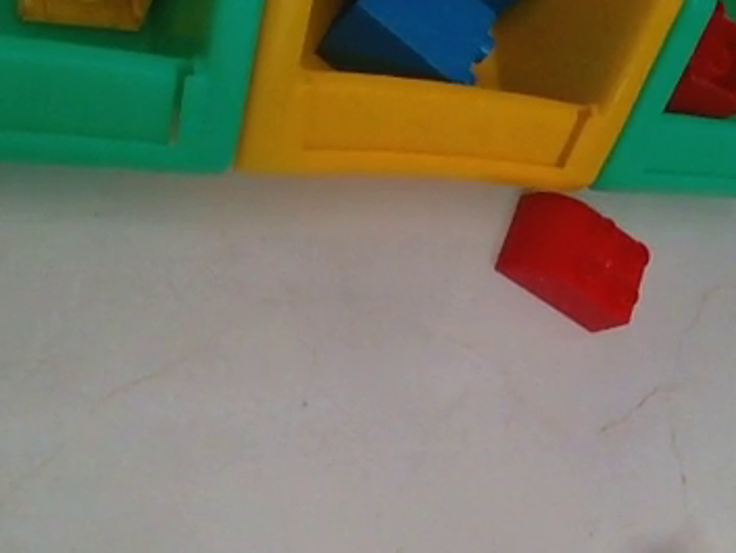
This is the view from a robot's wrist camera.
depth reading for the single red brick near (576, 257) - 27 cm
the orange bin near (390, 134) distance from viewpoint - 23 cm
the spot at (1, 453) z-depth - 20 cm
lens-to-spot at (601, 84) distance - 25 cm
depth reading for the spot at (65, 547) - 20 cm
deeper of the spot at (311, 549) and the spot at (591, 291) - the spot at (591, 291)
the spot at (338, 243) distance from lens - 26 cm
